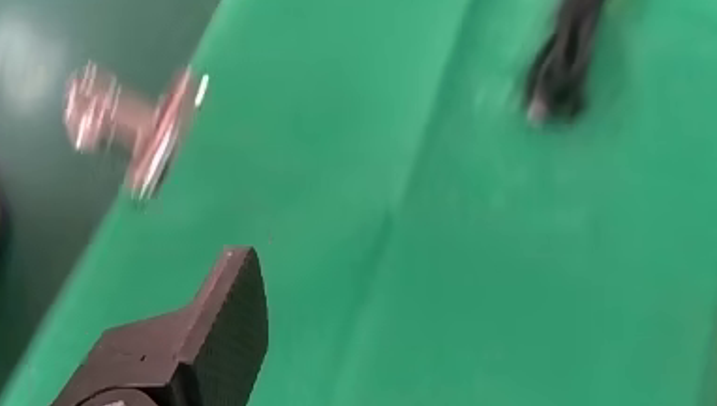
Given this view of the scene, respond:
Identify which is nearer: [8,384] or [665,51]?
[8,384]

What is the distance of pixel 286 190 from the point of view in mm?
496

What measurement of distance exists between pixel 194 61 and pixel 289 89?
5.9 centimetres

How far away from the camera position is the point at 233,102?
0.508 m

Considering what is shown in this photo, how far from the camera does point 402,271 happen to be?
1.624 ft

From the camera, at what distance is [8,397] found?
1.403ft

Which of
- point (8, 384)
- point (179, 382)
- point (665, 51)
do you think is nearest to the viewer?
point (179, 382)

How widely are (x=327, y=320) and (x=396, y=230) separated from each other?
0.071 metres

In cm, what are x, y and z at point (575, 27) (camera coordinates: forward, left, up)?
(57.0, -15.5, 12.5)

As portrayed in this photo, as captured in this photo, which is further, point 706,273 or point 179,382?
point 706,273

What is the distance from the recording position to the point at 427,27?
0.555 meters

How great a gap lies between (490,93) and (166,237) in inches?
9.06

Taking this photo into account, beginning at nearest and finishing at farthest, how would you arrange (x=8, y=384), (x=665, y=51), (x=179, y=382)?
(x=179, y=382) < (x=8, y=384) < (x=665, y=51)

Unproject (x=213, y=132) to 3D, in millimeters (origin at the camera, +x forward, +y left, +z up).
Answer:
(499, 83, 41)

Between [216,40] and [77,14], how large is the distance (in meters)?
0.081

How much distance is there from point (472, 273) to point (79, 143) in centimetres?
23.9

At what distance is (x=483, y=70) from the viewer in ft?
1.816

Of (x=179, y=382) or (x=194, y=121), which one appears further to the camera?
(x=194, y=121)

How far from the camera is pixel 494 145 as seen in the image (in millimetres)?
537

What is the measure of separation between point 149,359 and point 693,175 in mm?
529

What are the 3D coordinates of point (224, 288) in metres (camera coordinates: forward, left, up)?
(0.133, 0.021, -0.014)

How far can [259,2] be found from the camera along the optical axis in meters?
0.535

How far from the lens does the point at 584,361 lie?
0.501m
